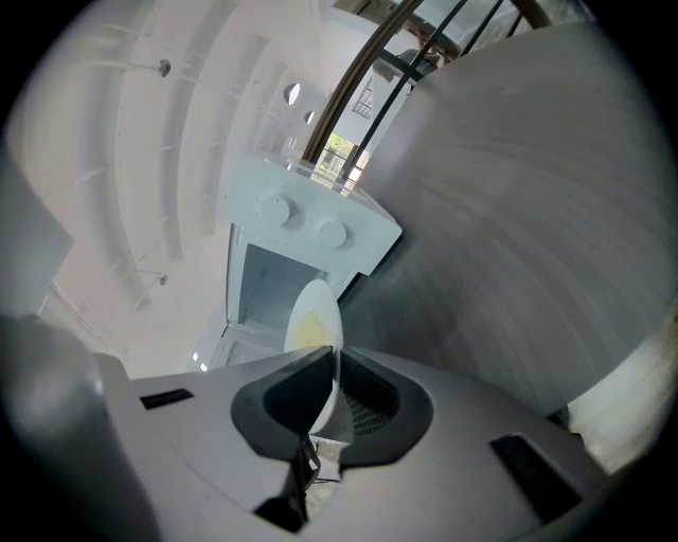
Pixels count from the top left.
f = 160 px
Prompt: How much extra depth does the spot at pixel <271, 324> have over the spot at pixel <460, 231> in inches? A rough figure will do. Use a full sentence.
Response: Depth-wise, the spot at pixel <271, 324> exceeds the spot at pixel <460, 231> by 13 inches.

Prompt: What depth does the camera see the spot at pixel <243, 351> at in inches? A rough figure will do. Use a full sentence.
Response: In camera coordinates, the spot at pixel <243, 351> has a depth of 15 inches.

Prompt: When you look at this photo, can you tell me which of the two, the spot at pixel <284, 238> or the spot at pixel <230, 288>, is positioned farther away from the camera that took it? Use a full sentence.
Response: Depth comparison of the spot at pixel <284, 238> and the spot at pixel <230, 288>: the farther is the spot at pixel <230, 288>.

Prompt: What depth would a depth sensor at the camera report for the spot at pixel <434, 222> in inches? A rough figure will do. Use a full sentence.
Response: Seen from the camera, the spot at pixel <434, 222> lies at a depth of 8 inches.

